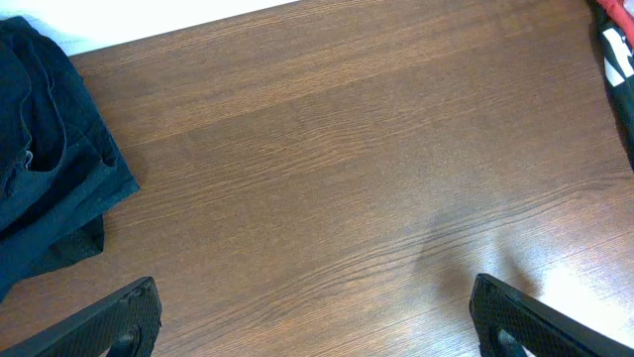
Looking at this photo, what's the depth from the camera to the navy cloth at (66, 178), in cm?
36.9 centimeters

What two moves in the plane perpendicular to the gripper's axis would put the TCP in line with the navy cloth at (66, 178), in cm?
left: 29.2 centimeters, down: 9.0 centimeters

